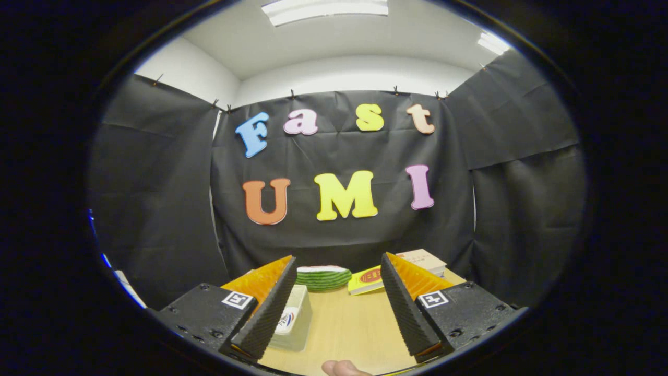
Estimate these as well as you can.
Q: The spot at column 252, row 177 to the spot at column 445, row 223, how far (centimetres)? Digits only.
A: 130.7
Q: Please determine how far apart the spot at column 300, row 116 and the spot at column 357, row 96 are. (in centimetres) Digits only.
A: 44.4
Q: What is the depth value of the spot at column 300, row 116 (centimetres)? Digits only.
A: 104.1
